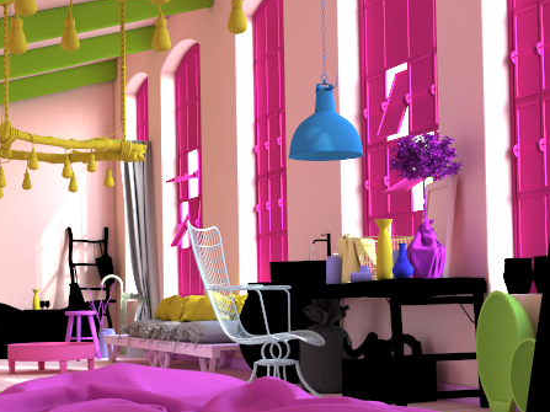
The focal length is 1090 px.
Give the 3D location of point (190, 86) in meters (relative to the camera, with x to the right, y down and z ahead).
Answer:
(-1.02, -1.43, 13.14)

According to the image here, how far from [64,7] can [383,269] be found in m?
5.58

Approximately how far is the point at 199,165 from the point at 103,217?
312cm

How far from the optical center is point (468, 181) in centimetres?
715

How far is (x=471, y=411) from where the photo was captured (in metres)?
6.61

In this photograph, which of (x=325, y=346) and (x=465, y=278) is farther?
(x=325, y=346)

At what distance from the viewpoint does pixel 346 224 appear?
29.1 feet

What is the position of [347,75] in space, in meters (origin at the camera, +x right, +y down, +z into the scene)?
(0.59, -1.06, 8.97)

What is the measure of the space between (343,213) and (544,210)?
2.37m

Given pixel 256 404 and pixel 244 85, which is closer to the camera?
pixel 256 404

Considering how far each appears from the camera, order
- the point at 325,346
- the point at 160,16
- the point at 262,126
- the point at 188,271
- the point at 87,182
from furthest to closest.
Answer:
the point at 87,182 → the point at 188,271 → the point at 262,126 → the point at 325,346 → the point at 160,16

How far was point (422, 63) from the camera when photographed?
8.14 meters

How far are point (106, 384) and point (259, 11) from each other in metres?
8.34

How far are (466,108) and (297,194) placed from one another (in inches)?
108

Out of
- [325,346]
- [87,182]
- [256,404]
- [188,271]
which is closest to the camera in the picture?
[256,404]

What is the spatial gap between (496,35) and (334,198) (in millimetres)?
2337

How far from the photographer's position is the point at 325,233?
9.11 metres

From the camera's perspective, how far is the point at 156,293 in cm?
1346

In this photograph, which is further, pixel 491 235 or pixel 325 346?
pixel 325 346

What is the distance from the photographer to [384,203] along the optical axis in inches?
340

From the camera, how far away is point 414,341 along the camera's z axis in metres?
7.48

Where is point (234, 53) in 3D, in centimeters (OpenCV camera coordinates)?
(-41, -154, 1115)

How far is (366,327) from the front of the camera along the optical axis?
8.41 metres
